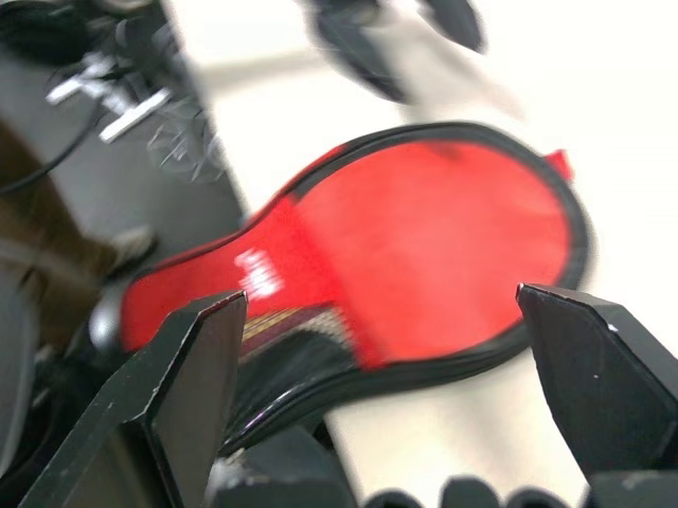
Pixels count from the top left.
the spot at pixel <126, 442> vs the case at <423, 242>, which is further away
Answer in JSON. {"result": "case at <423, 242>"}
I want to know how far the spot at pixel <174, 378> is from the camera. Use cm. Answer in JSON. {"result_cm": 6.5}
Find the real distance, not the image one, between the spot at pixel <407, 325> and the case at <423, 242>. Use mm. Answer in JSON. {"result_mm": 54}
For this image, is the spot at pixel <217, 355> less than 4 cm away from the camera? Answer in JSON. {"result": false}
